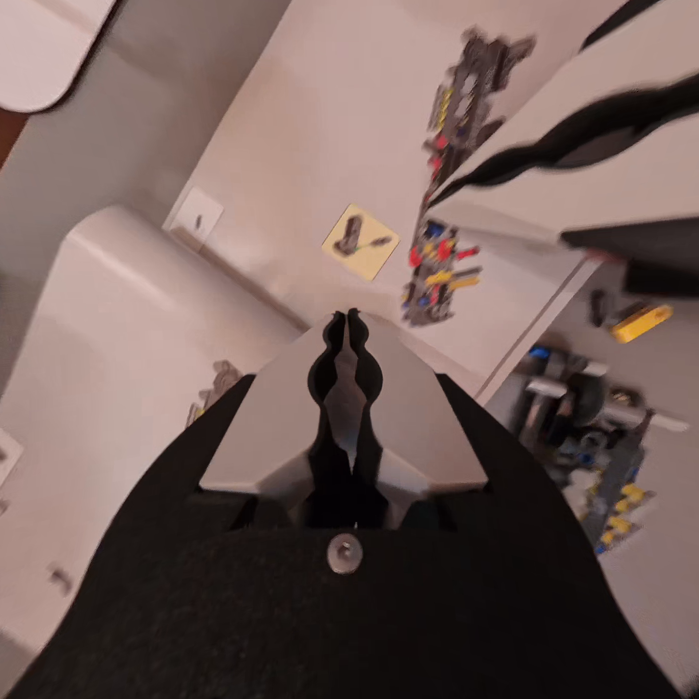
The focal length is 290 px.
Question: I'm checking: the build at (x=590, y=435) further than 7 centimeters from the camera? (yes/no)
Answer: Yes.

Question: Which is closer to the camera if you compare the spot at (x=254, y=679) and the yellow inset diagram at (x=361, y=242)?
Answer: The spot at (x=254, y=679).

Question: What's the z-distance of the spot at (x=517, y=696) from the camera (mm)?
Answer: 37 millimeters.

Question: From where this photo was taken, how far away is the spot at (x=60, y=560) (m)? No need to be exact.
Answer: 0.19 meters.

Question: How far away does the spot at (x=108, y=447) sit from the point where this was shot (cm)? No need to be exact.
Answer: 16 centimeters.

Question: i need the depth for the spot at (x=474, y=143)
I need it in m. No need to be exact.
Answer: 0.14 meters.

